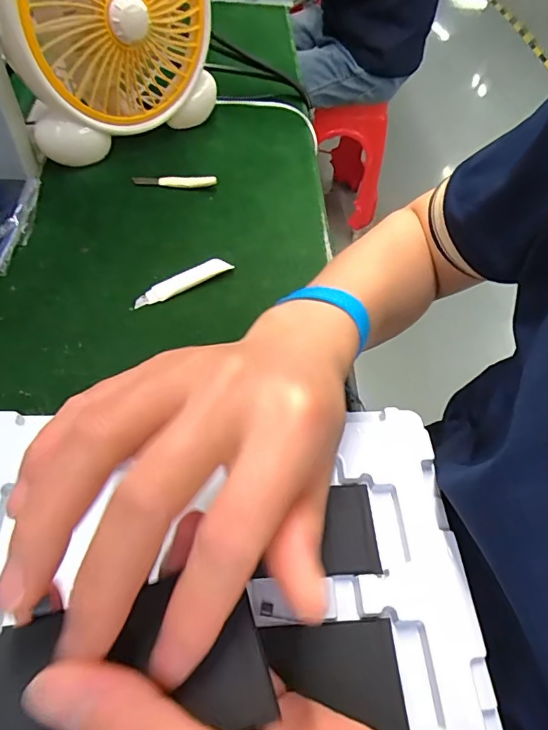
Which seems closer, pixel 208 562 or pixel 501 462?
pixel 208 562

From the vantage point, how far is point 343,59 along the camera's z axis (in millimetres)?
1166

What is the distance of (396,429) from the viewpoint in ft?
0.974

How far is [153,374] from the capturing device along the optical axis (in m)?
0.159

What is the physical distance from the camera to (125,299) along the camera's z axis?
1.307ft

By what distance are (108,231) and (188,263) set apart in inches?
3.61

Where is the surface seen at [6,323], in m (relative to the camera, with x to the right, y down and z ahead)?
(-0.212, -0.033, 0.372)

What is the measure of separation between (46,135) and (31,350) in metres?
0.240

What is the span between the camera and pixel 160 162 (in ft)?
1.633

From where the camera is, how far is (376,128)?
1.411 metres

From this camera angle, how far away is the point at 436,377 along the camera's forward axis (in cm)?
45.0

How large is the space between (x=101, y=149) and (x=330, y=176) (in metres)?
1.440

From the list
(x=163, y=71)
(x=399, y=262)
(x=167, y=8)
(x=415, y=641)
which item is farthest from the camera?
(x=163, y=71)

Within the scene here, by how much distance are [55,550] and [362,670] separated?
0.567ft

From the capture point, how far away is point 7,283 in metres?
0.395

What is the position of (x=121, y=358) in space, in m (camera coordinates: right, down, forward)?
(-0.120, -0.005, 0.368)

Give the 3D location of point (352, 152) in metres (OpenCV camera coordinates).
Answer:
(0.263, -0.709, 1.561)

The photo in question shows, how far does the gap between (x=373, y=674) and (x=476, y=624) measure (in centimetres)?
5.8

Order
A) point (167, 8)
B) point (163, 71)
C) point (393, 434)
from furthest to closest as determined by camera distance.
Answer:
point (163, 71) → point (167, 8) → point (393, 434)

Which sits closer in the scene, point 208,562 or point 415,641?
point 208,562

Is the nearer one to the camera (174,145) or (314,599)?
(314,599)

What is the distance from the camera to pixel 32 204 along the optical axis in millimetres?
442

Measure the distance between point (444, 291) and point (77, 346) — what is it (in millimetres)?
305
